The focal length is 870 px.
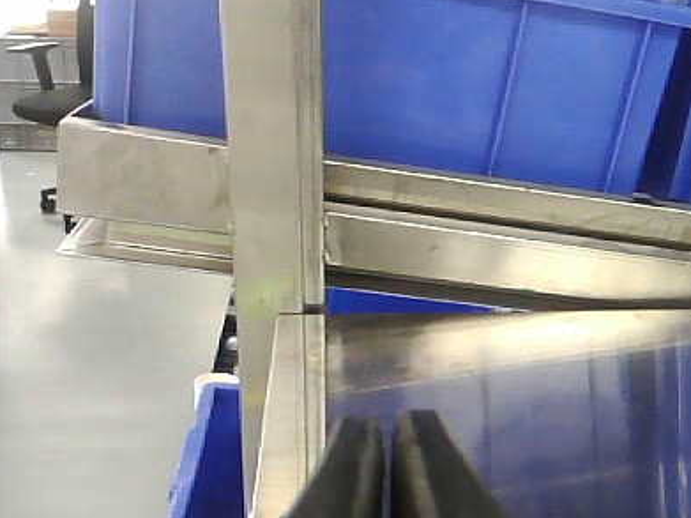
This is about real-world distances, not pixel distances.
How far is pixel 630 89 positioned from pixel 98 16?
0.416m

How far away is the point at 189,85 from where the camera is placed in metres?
0.679

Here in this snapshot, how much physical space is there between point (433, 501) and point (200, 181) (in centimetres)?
57.3

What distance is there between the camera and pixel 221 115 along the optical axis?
683 millimetres

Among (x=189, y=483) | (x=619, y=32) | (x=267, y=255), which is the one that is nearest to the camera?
(x=267, y=255)

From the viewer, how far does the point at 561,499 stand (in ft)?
1.359

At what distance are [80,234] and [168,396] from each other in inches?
57.57

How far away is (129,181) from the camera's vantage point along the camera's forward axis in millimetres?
649

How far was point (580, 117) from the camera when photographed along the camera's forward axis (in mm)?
698

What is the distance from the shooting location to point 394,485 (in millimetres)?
110

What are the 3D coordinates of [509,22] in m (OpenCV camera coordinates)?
(0.127, -0.182, 0.668)

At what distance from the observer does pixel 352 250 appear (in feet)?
2.083

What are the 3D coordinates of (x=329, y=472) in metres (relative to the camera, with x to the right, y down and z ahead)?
(-0.002, 0.024, 0.099)

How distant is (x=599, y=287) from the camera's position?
653 mm

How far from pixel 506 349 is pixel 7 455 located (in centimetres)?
157.0

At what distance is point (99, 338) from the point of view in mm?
2400

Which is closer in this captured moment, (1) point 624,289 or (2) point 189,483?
(1) point 624,289

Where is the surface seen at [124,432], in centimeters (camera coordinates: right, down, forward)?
(-48.2, 38.1, 195.4)

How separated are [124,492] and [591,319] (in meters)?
1.342

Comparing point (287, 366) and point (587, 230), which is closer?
point (287, 366)

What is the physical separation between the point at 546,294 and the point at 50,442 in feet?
5.012

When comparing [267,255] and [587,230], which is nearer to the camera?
[267,255]

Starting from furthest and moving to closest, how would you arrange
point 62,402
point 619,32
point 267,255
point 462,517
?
1. point 62,402
2. point 619,32
3. point 267,255
4. point 462,517
